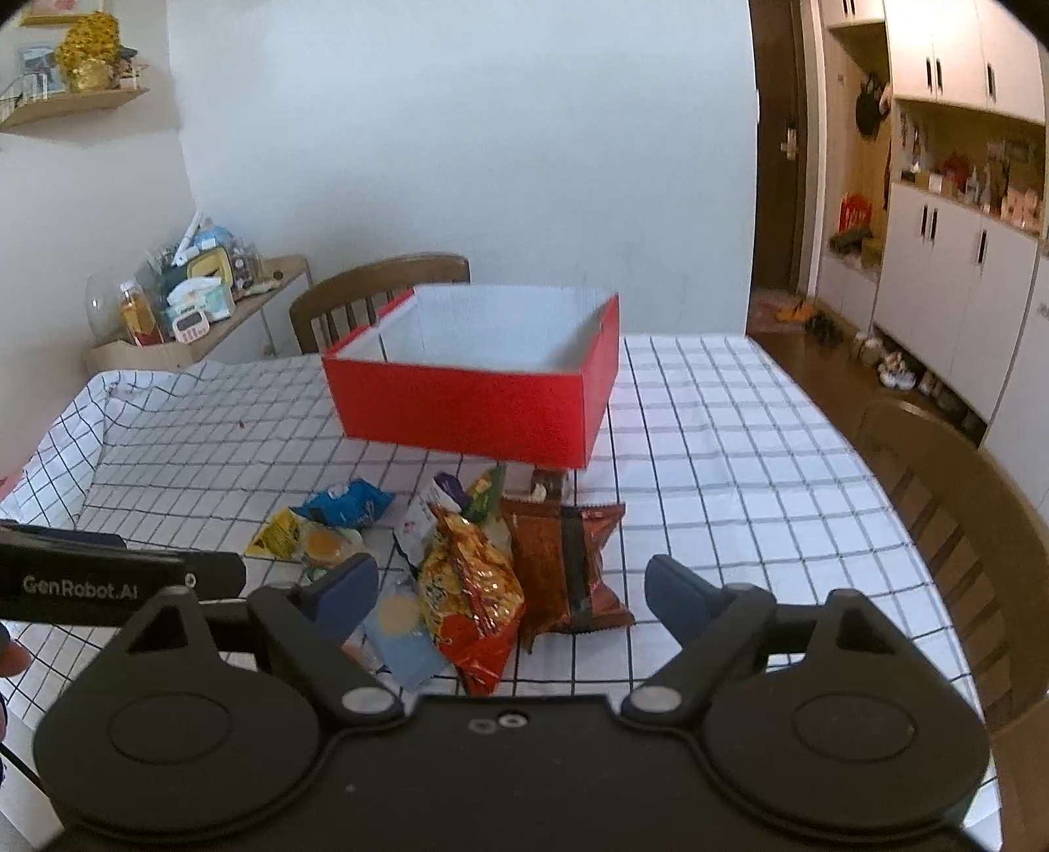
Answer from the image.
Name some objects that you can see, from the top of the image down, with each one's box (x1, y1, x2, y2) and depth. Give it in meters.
white cabinet: [875, 184, 936, 346], 1.616 m
wooden chair: [290, 253, 470, 354], 1.092 m
white cabinet: [817, 253, 878, 334], 2.198 m
white cabinet: [262, 274, 309, 358], 1.068 m
red box: [323, 285, 620, 469], 0.398 m
white cabinet: [206, 311, 273, 365], 0.961 m
green snack packet: [463, 462, 507, 525], 0.358 m
blue snack packet: [292, 478, 394, 528], 0.388 m
brown snack bag: [501, 499, 635, 651], 0.309 m
yellow snack packet: [245, 509, 302, 560], 0.379 m

